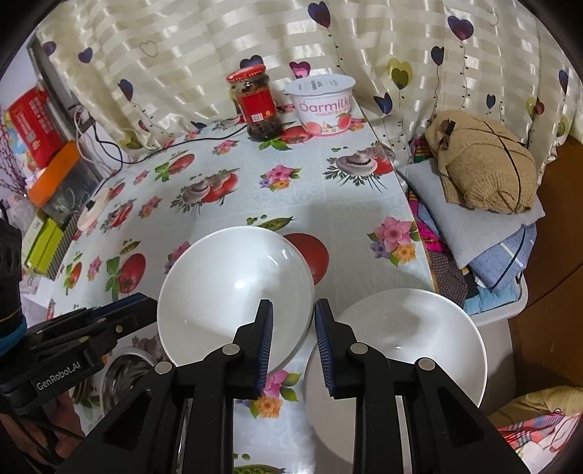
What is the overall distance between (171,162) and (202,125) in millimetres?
128

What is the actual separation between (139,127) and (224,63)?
0.320 meters

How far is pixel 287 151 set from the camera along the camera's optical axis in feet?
1.087

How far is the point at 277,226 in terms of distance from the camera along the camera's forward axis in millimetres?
249

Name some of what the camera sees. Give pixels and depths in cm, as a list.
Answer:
- red-lidded jar [255, 106]: 30.5 cm
- single white bowl [401, 350]: 13.0 cm
- yogurt tub [324, 104]: 28.1 cm

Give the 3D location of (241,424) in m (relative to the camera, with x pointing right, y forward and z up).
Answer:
(-0.043, 0.144, -0.151)

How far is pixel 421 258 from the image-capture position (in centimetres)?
18.2

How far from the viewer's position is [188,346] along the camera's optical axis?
0.138 meters

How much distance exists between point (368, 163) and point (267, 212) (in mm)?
151

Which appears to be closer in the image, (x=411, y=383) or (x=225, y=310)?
(x=411, y=383)

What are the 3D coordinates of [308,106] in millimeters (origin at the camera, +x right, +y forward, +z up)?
(26, 291, 214)

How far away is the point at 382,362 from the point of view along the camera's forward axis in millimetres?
67

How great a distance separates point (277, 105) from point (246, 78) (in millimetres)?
180

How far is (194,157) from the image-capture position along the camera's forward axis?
0.406 m

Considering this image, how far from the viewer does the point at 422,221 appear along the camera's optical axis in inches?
17.78

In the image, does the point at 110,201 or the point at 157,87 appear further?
the point at 110,201

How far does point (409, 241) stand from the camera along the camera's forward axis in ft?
0.647

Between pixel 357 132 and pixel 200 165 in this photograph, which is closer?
pixel 357 132
